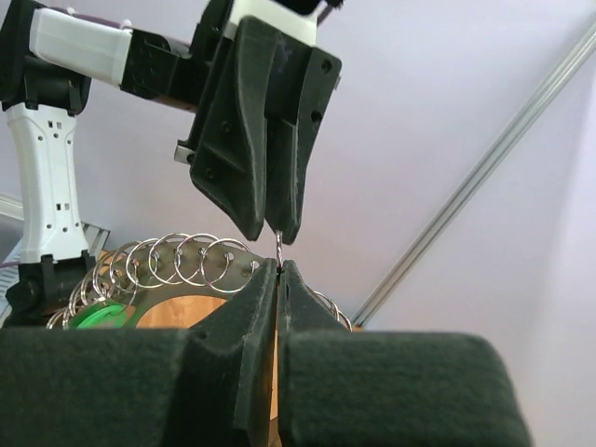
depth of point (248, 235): 6.8 in
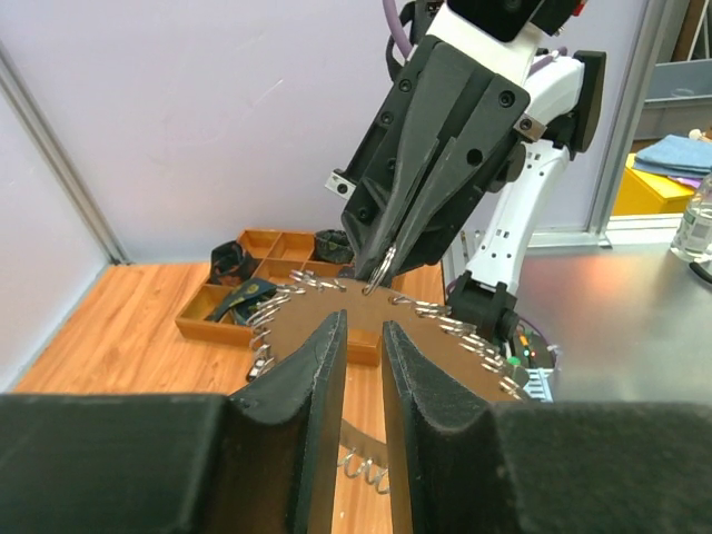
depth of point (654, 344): 24.8 in
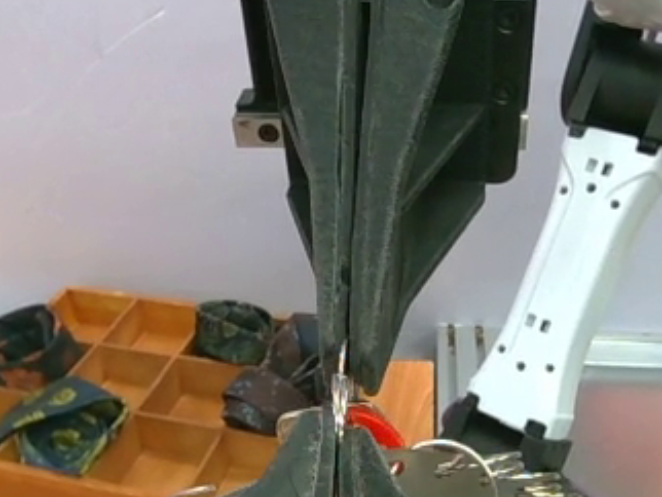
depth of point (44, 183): 32.7 in
